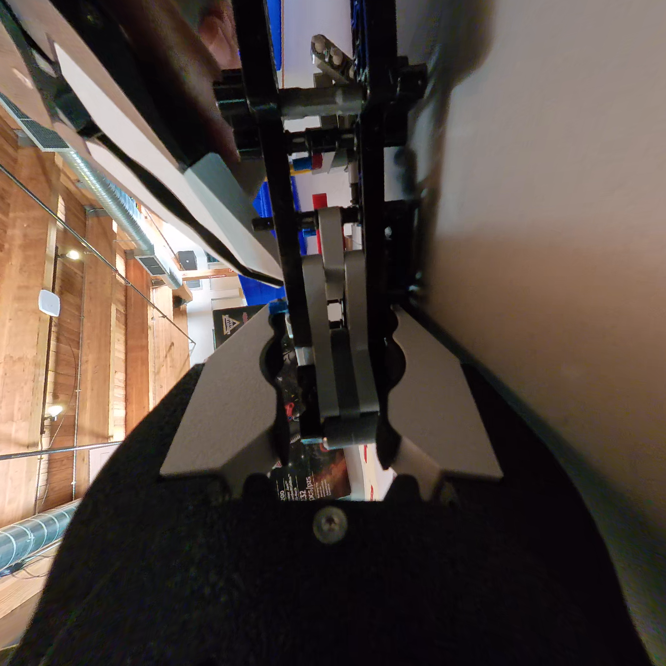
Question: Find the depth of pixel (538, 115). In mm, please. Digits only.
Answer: 64

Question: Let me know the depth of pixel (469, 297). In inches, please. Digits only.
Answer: 3.7

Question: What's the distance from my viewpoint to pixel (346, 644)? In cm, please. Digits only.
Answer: 3.8

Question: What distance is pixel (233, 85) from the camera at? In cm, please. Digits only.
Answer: 8.2

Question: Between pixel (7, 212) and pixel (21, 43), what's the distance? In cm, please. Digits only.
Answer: 480.1

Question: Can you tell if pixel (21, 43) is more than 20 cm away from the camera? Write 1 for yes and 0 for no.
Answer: 0

